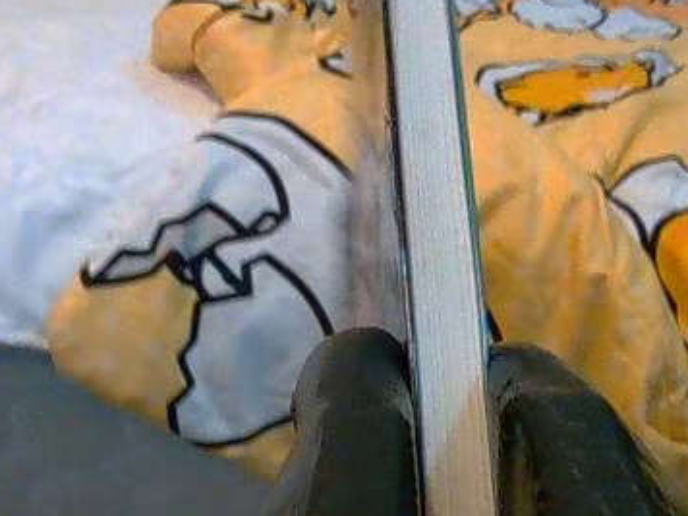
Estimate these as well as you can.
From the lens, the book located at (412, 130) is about 0.103 m away.
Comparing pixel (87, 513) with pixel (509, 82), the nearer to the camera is pixel (87, 513).
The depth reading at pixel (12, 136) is 0.518 m.
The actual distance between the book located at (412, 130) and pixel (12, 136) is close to 0.476 m.
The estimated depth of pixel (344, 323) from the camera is 0.449 m.
